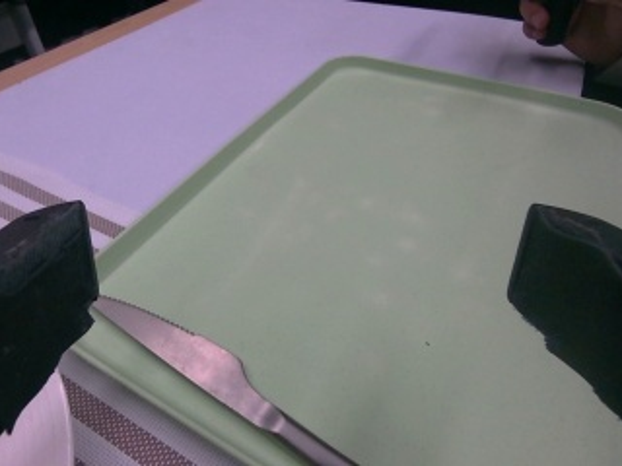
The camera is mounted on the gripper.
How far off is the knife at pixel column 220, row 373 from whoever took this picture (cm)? Roughly 19.1 centimeters from the viewpoint.
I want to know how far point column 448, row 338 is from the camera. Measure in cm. The camera is 21.2 centimeters from point column 448, row 338.
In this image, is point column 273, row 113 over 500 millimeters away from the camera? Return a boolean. false
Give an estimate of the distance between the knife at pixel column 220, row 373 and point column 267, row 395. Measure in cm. Looks like 2.4 centimeters.
